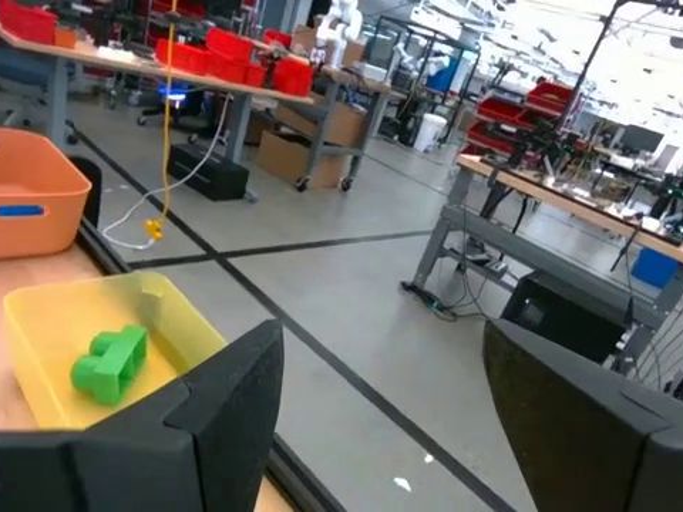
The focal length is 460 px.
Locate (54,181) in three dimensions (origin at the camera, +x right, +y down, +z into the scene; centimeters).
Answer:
(-34.9, -9.1, 55.4)

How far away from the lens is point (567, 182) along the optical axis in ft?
7.42

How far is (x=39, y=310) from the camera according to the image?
34.7 cm

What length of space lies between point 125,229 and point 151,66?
33.71 inches

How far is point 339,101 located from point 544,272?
208.1cm

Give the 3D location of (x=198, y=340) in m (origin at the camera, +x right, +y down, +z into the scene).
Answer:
(-0.119, 0.070, 0.379)

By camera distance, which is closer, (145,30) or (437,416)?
(437,416)

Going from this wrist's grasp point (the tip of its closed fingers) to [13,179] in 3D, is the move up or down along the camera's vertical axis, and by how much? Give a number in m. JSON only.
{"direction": "up", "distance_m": 0.118}

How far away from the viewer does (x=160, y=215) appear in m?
2.58

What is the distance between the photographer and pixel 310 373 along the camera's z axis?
177.4 cm

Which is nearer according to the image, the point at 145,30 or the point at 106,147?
the point at 145,30

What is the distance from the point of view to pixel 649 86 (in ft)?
12.56

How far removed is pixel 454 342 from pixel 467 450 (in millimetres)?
720

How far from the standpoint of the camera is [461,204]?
2.51 meters

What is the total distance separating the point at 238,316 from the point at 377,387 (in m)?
0.66

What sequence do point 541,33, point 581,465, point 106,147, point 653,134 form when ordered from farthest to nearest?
point 541,33, point 653,134, point 106,147, point 581,465

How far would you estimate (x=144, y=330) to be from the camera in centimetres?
38.9

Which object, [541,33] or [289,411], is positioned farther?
[541,33]

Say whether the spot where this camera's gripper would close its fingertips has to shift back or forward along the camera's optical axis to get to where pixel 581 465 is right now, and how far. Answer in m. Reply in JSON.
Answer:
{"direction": "back", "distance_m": 0.039}

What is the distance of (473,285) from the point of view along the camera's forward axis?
2.96m

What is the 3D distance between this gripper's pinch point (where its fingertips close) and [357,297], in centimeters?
231.7

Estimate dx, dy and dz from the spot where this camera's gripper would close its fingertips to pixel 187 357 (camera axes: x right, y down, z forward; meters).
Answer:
(-0.142, 0.068, 0.283)

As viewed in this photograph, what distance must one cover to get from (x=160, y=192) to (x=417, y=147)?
330.7 centimetres

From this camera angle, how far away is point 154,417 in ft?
0.20

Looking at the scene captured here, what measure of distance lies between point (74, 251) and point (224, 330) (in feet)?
4.50

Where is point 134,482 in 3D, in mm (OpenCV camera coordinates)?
(-20, 22, 45)

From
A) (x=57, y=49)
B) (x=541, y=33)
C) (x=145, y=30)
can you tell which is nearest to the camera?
(x=57, y=49)
